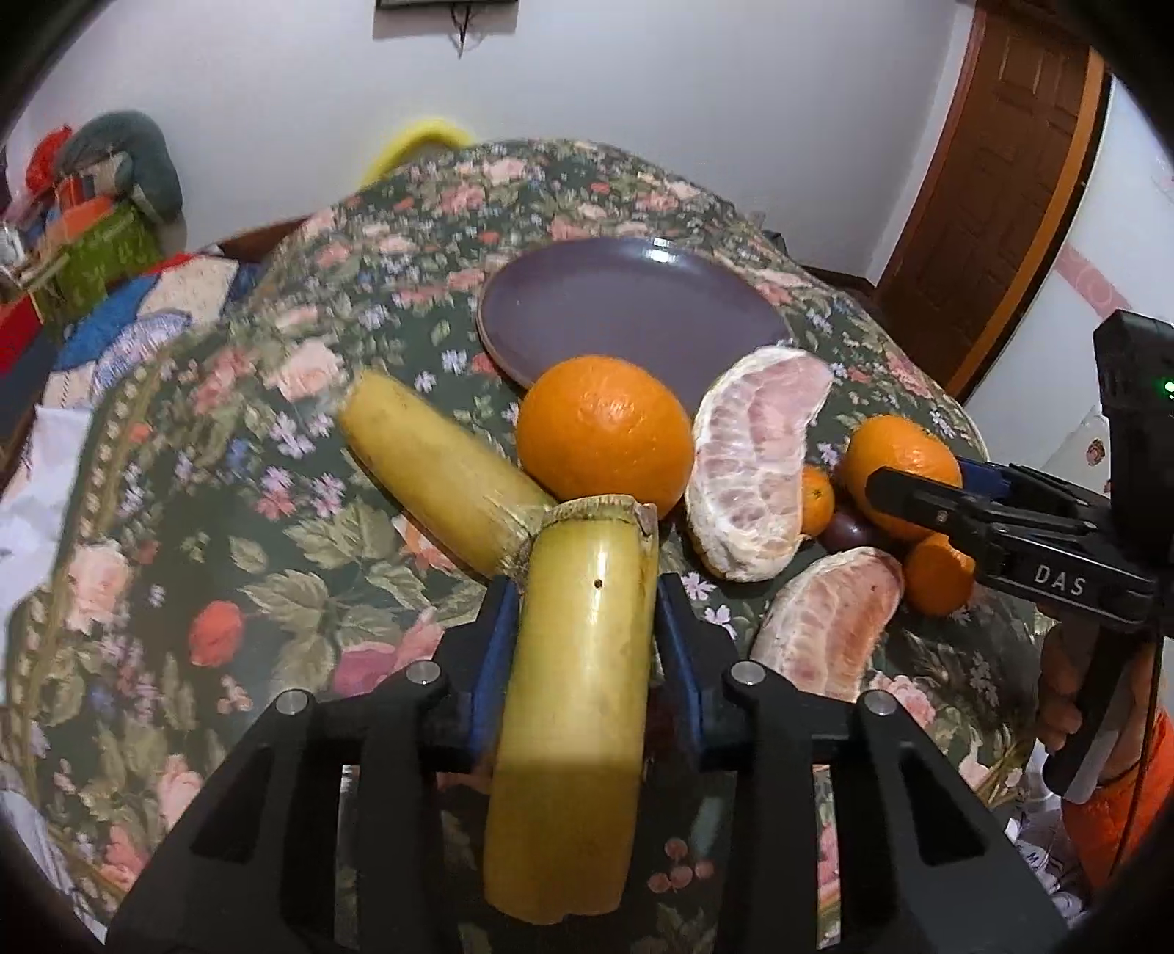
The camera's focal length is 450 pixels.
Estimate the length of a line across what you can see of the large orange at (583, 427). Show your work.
Real span ~ 6.1 cm
Opposite edges: (519, 416), (692, 446)
Span in pixels = sqrt((692 - 519)**2 + (446 - 416)**2) = 176 px
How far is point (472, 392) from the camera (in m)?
0.211
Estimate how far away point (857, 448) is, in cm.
17.7
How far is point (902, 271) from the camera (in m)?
1.666
